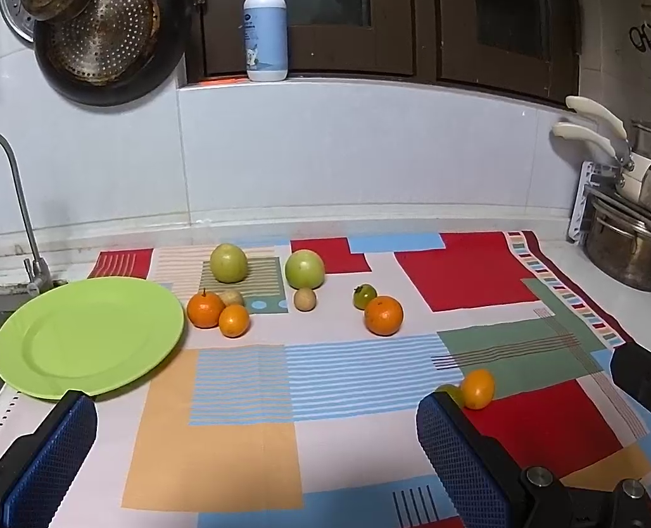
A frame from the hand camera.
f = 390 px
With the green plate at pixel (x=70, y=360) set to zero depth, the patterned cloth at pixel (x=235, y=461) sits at -6.7 cm.
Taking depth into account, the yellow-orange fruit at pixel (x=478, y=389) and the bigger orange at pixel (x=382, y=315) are 12.7 cm apart.
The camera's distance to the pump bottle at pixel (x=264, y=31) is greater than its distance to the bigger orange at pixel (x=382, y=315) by 6.7 cm.
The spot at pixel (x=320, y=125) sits 53.0 cm from the camera.
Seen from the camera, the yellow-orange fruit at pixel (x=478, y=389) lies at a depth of 30.2 cm.
